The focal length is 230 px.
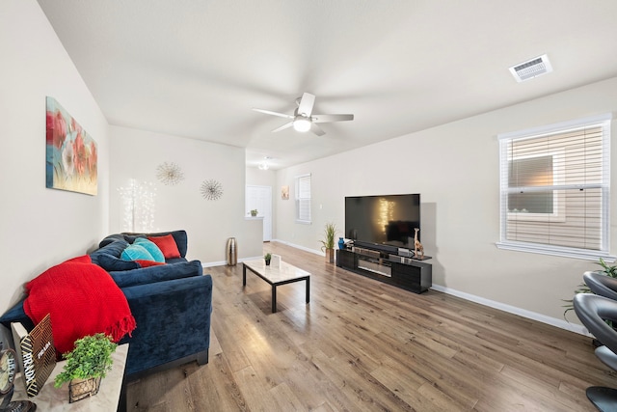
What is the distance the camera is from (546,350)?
213cm

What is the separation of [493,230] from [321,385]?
2.87 m

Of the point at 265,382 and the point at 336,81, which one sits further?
the point at 336,81

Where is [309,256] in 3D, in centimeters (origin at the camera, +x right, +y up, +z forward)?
(4, -128, 596)

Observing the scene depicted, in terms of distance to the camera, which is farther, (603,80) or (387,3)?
(603,80)

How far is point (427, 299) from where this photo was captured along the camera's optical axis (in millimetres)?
3250

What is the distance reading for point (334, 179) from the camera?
5.66 metres

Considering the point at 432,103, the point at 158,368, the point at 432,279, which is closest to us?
the point at 158,368

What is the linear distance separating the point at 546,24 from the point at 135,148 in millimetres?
5225

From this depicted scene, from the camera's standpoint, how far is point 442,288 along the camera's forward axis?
139 inches

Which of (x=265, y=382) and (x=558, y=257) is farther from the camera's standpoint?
(x=558, y=257)

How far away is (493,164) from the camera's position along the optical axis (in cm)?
305

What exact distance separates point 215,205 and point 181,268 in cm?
314

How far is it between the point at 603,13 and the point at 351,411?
3.06 meters

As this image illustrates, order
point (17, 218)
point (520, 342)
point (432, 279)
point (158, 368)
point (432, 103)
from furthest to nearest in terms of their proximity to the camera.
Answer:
point (432, 279) > point (432, 103) > point (520, 342) > point (158, 368) > point (17, 218)

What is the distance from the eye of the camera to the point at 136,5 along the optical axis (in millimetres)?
1498

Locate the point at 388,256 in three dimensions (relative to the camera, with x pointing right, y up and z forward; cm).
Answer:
(135, -85, 396)

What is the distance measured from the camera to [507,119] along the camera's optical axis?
291 cm

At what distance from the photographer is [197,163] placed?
460cm

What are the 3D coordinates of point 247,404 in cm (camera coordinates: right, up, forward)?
(-40, -131, 153)

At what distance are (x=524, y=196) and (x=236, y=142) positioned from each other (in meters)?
4.62

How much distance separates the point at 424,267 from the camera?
3.47 m

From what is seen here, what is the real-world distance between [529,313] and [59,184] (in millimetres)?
4773
